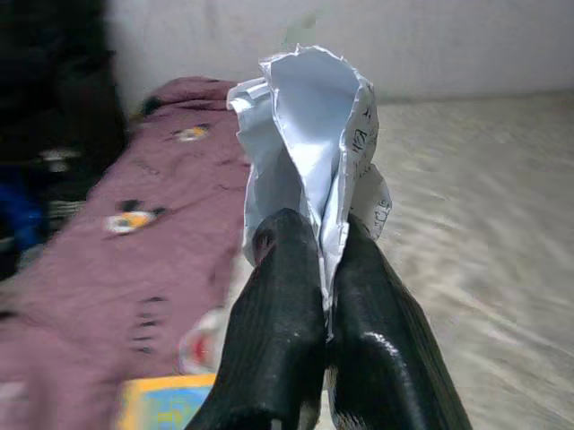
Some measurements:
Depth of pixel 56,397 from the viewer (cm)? roughly 40.3 cm
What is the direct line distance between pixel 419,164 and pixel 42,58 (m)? roughly 0.997 m
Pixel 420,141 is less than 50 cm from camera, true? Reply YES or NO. NO
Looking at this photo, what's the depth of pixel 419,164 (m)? roughly 0.941 m
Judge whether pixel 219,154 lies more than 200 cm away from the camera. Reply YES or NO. NO
